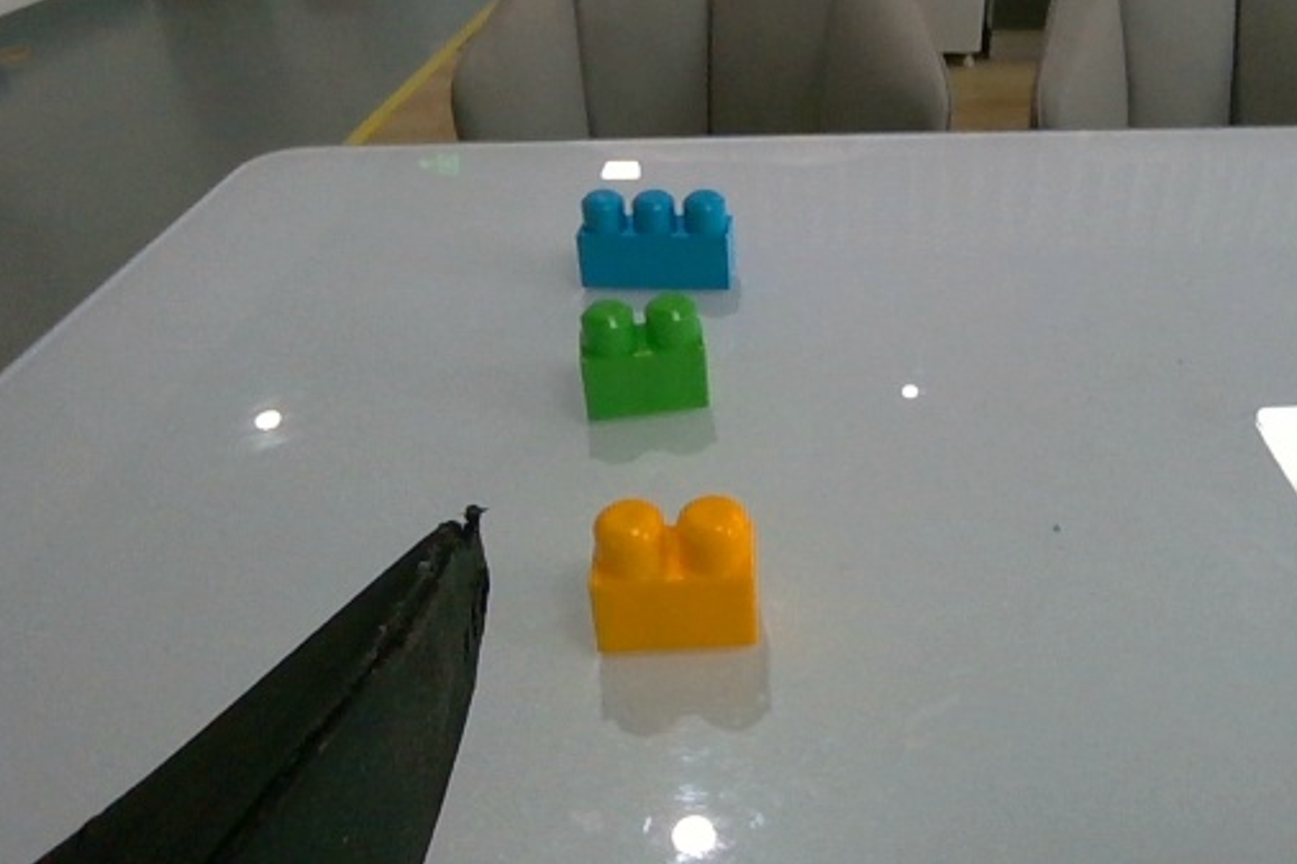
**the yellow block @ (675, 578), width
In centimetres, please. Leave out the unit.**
6.2

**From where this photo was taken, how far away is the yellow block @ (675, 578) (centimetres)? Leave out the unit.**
38.0

